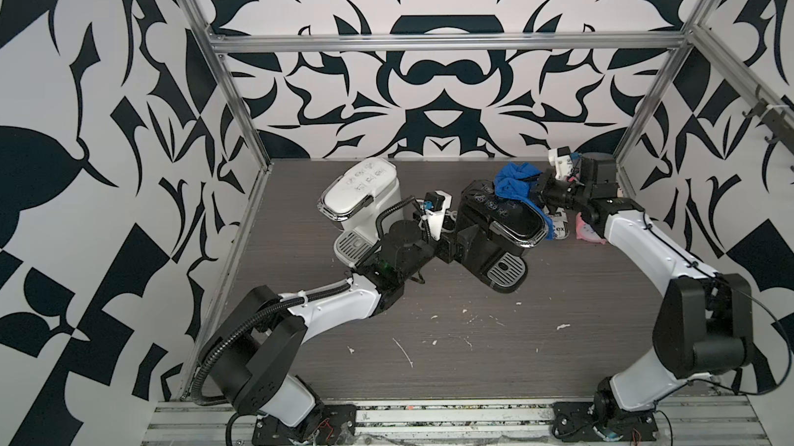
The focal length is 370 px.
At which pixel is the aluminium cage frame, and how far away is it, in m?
(686, 40), 0.920 m
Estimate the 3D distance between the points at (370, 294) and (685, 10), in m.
0.98
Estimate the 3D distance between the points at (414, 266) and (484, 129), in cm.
62.7
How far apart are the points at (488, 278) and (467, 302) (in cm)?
8.0
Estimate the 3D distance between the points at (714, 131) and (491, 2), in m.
0.60
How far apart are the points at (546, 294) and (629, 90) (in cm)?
63.3
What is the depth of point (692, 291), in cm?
45.9
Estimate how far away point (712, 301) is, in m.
0.50
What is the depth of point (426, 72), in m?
1.02
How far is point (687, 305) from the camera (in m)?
0.46
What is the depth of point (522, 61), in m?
1.00
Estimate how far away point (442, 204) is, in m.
0.71
